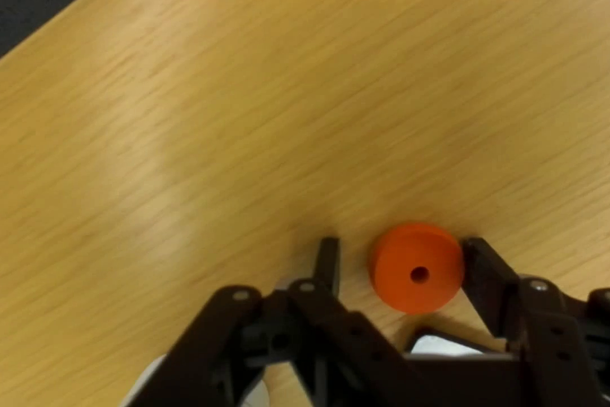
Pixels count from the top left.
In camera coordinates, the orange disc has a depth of 157 millimetres.
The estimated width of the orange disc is 36 millimetres.
